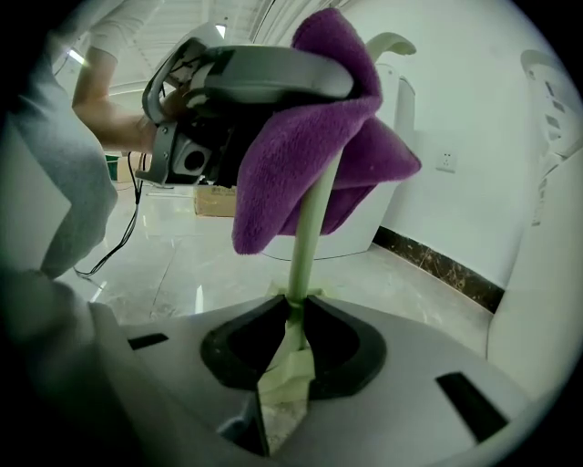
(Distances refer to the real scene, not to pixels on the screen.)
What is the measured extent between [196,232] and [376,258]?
67.4 cm

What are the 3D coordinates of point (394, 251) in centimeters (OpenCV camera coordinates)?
(48.1, 10.1, 55.6)

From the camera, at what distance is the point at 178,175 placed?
4.20 inches

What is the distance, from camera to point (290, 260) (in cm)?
37.0

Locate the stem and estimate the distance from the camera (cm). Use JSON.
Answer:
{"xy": [309, 237], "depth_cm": 7.3}

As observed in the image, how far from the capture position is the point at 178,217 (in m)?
0.510

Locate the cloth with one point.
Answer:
(311, 137)

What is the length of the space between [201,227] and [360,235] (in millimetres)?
586

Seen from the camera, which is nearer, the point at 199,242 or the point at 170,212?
the point at 199,242

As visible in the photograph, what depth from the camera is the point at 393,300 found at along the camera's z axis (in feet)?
0.880

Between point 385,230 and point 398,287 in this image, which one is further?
point 385,230

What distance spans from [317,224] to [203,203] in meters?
0.653

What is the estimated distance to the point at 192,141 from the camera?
9.3 cm

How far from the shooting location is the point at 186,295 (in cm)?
19.1

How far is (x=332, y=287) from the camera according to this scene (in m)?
0.297

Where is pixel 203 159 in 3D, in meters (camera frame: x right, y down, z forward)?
(-0.084, -0.067, 0.109)

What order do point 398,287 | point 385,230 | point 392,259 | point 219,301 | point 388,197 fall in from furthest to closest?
point 385,230 > point 392,259 > point 388,197 > point 398,287 > point 219,301

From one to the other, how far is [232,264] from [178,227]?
0.312 m

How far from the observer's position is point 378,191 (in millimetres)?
403
